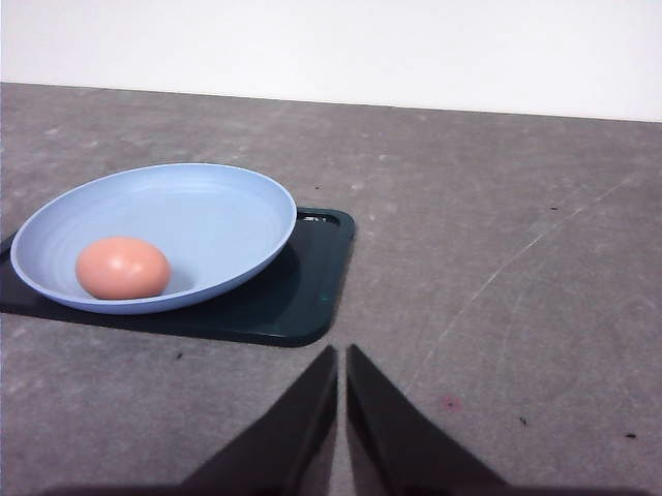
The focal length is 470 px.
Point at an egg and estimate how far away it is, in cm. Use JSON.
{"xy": [122, 267], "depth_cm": 28.4}
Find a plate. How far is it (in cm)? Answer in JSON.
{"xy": [218, 221], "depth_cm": 39.8}
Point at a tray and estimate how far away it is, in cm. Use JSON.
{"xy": [301, 300], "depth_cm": 31.7}
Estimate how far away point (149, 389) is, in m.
0.26
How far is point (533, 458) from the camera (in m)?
0.23
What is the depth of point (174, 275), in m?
0.34
